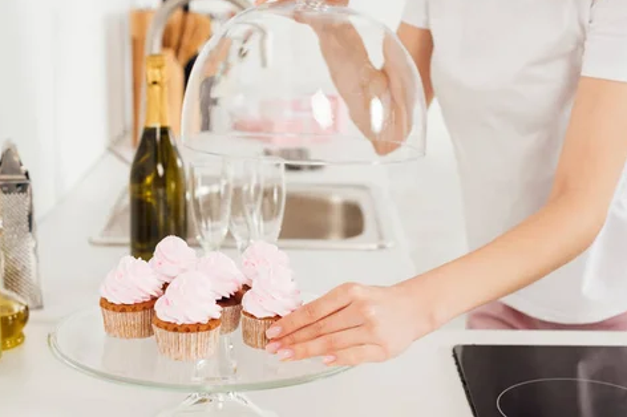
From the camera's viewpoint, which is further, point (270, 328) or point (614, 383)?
point (614, 383)

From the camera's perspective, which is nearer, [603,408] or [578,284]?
[603,408]

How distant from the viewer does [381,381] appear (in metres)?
1.12

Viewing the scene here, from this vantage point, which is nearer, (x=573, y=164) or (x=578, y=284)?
(x=573, y=164)

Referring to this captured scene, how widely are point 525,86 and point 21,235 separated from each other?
0.73m

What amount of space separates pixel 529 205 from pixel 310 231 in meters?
0.71

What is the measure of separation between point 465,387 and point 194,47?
184cm

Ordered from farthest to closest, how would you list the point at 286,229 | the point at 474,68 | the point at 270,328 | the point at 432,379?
the point at 286,229, the point at 474,68, the point at 432,379, the point at 270,328

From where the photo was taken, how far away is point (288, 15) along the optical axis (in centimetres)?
107

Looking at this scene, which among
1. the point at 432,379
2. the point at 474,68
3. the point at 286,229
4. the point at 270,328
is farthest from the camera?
the point at 286,229

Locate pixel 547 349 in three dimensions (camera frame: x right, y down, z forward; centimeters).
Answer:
(29, 17, 123)

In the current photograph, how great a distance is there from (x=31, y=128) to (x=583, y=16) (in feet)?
3.13

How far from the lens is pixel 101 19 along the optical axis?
2.38m

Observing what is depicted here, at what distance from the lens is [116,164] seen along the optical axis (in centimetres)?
234

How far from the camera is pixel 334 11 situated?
1068mm

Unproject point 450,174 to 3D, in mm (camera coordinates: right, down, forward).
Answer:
(463, -114, 3344)

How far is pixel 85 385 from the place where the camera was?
1.10 metres

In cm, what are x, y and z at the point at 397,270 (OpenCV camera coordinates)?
(13, 10, 158)

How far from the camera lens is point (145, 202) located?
5.00 feet

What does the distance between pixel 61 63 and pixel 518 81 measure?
3.15ft

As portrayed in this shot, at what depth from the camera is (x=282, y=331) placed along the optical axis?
952 millimetres

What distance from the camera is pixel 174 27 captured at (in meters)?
2.74

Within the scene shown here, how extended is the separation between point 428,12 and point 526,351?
0.61m
